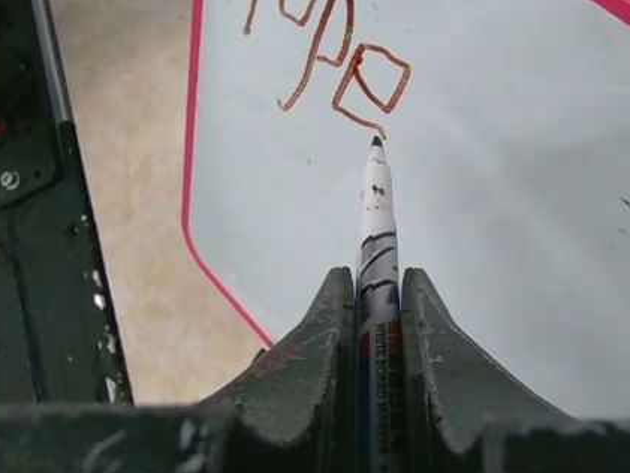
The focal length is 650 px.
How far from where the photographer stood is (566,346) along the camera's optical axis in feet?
0.689

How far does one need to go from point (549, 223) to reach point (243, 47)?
151 mm

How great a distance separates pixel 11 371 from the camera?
18.92 inches

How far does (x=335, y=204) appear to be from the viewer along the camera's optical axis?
27.5 centimetres

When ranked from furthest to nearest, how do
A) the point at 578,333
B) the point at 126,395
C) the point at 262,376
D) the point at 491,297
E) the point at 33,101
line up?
the point at 33,101 > the point at 126,395 > the point at 491,297 > the point at 578,333 > the point at 262,376

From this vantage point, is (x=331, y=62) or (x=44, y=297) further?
(x=44, y=297)

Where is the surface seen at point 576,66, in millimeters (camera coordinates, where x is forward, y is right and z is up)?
(163, 70, 45)

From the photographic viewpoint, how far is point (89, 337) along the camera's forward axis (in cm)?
46.8

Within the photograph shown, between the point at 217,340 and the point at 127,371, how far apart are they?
69mm

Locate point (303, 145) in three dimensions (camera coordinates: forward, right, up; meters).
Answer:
(0.273, -0.004, 0.038)

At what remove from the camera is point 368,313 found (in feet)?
0.367

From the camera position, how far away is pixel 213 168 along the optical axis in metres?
0.340

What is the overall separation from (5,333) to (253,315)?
0.685 ft

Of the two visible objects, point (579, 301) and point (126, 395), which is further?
point (126, 395)

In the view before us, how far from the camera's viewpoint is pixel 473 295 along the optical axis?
0.234 m

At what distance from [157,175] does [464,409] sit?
0.427 metres

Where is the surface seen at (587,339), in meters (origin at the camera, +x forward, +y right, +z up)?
(0.202, 0.088, -0.033)

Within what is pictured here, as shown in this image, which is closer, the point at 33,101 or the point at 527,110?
the point at 527,110

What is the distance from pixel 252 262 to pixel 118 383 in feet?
0.519

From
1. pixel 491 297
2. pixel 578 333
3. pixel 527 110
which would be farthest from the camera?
pixel 491 297

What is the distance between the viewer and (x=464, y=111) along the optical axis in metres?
0.199

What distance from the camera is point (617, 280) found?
18.3 centimetres

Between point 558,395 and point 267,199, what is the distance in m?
0.161
